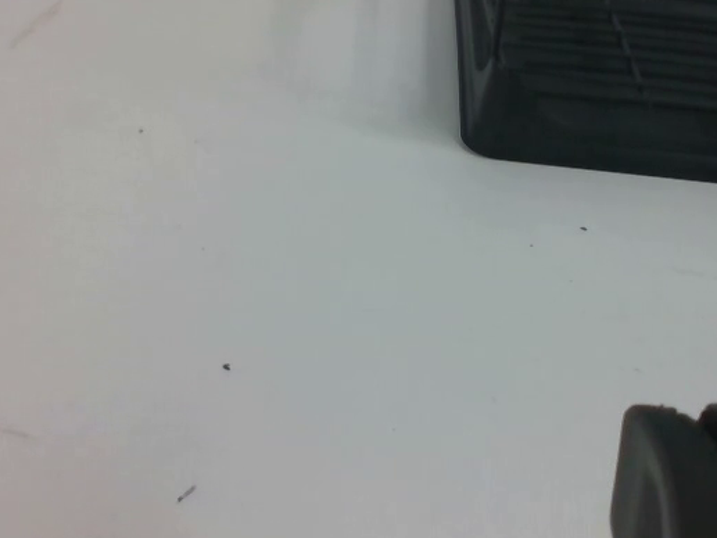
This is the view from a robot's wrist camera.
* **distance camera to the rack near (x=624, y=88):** 15.3 in
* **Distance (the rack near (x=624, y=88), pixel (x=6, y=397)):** 11.4 in
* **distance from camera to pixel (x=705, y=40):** 17.6 in
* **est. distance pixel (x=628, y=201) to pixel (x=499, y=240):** 2.6 in
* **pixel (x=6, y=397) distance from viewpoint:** 11.5 in
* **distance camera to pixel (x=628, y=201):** 14.7 in
